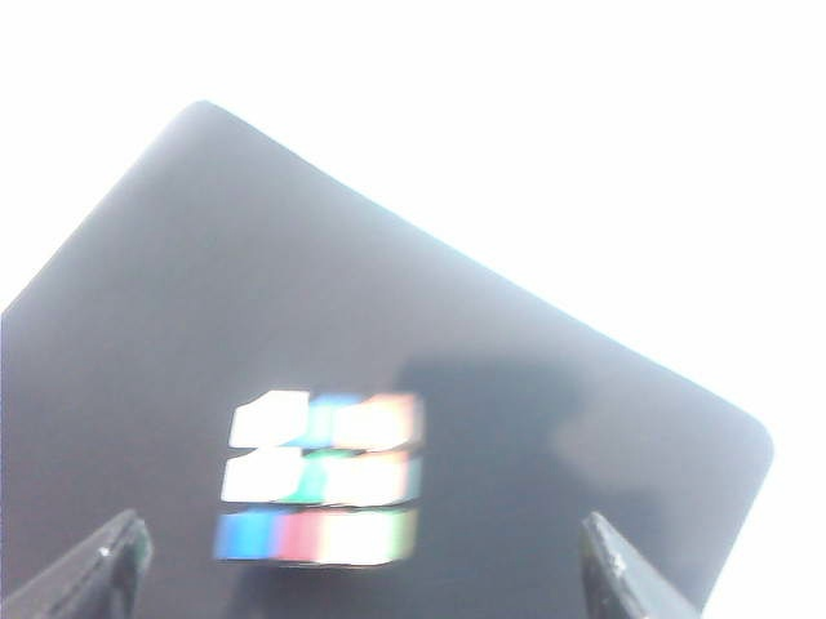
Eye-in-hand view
**From fingertips to the cube at 324,477, what's the distance?
A) 0.123 m
B) 0.345 m
C) 0.578 m
D) 0.206 m**
A

